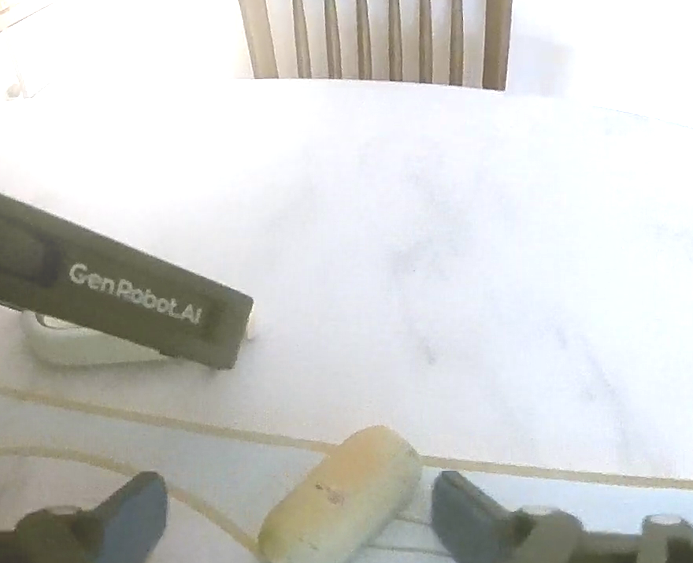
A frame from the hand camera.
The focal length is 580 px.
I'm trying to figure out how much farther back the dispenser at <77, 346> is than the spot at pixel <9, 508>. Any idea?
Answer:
My estimate is 4.1 cm.
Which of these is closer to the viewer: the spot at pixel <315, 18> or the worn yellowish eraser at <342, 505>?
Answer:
The worn yellowish eraser at <342, 505>, by the look of it.
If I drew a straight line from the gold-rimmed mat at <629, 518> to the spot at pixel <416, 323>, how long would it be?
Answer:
Roughly 9.4 cm.
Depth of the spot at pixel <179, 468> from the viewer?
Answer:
15.4 cm or so.
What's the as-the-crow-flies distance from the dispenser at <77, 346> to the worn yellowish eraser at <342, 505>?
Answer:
Straight line: 10.9 cm.
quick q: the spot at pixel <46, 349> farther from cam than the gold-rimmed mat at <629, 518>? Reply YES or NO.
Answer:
YES
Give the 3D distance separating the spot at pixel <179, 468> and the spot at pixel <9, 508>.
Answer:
Looks like 5.4 cm.
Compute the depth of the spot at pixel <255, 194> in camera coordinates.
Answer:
Somewhere near 26.6 cm.
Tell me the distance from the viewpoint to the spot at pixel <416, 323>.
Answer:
Approximately 19.6 cm.
